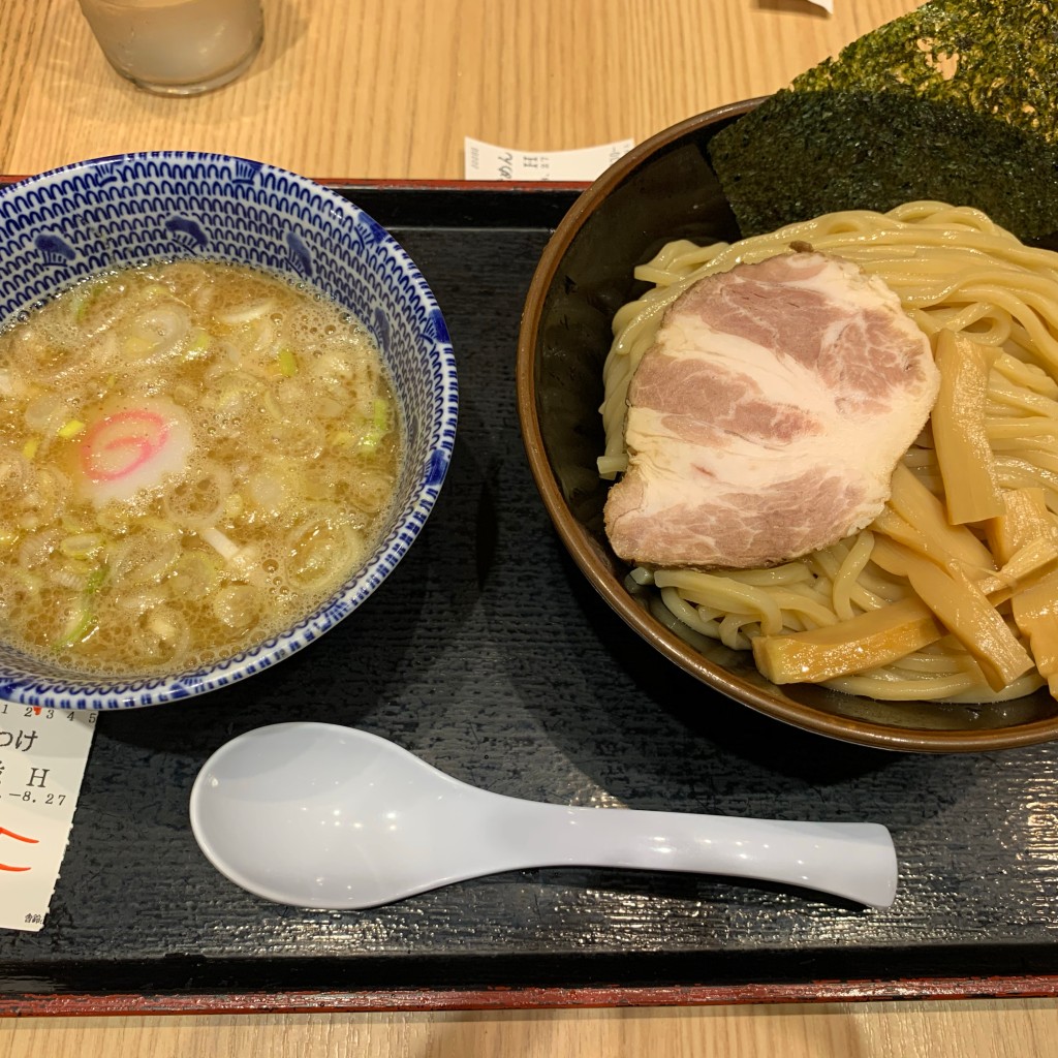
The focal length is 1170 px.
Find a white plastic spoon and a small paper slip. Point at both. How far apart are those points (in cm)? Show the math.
White plastic spoon: at (460, 829), depth ≈ 25.7 cm
Small paper slip: at (537, 162), depth ≈ 36.6 cm
Difference in the image plane ≈ 18.1 cm
Depth difference = 36.6 - 25.7 = 10.9 cm
Distance = √(difference in the image plane² + depth difference²) = √(18.1² + 10.9²) = 21.1 cm
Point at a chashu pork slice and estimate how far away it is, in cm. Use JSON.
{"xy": [769, 413], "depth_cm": 27.0}
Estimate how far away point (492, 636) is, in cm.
28.4
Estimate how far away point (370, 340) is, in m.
0.281
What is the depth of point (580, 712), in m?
0.275
